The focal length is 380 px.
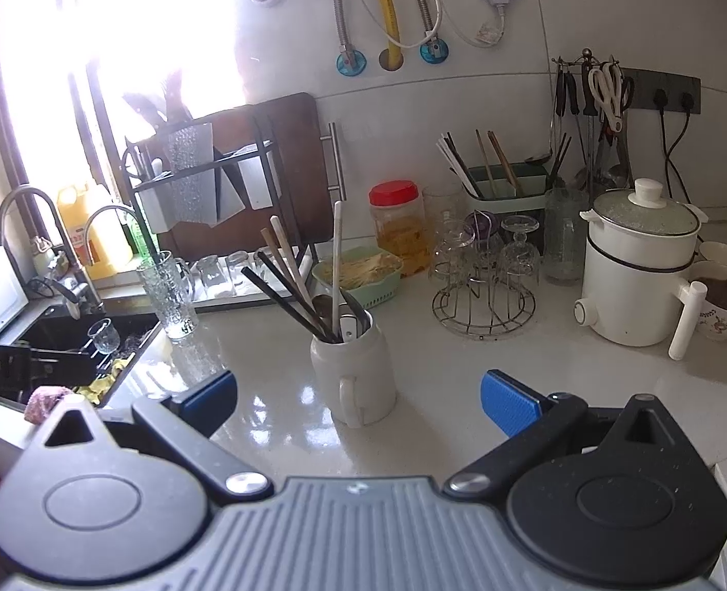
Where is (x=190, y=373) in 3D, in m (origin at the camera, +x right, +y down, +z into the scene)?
(-0.288, 0.133, 0.576)

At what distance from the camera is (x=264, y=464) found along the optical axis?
1.339ft

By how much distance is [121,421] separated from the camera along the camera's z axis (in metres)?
0.075

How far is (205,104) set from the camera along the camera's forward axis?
0.676m

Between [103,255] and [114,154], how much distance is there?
296 mm

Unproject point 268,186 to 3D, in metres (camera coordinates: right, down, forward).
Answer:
(-0.157, -0.180, 0.593)

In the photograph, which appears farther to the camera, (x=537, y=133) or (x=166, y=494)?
(x=537, y=133)

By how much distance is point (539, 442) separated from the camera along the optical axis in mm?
67

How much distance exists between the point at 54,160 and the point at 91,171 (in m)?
0.175

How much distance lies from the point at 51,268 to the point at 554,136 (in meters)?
1.494

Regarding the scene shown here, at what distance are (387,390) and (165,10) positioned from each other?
0.862m

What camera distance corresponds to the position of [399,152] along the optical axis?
0.694m

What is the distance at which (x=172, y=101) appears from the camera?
51.9cm

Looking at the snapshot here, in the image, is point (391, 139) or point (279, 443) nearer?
point (279, 443)

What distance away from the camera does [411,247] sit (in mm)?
703

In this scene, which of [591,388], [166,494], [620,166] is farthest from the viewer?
[620,166]

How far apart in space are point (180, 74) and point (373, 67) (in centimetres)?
35.1

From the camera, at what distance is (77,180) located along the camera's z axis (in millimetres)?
820

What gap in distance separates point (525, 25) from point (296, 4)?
437 millimetres

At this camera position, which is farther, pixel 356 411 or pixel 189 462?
pixel 356 411

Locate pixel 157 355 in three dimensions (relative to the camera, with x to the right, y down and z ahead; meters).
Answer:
(-0.391, 0.118, 0.636)

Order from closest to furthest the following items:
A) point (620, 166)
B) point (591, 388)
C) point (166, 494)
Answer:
point (166, 494) → point (591, 388) → point (620, 166)

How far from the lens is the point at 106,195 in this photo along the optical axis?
890 mm
